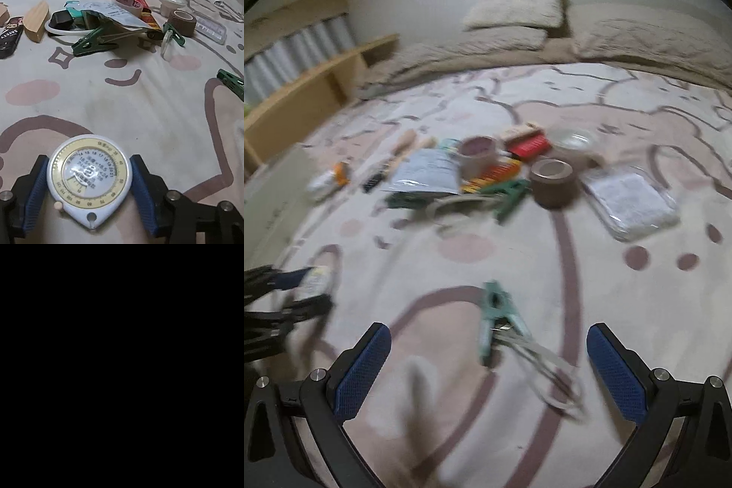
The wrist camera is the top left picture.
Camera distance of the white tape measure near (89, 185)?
10.2 centimeters.
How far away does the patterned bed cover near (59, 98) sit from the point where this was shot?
14.8 centimeters, roughly.
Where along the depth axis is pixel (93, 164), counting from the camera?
About 10.9 centimeters from the camera.
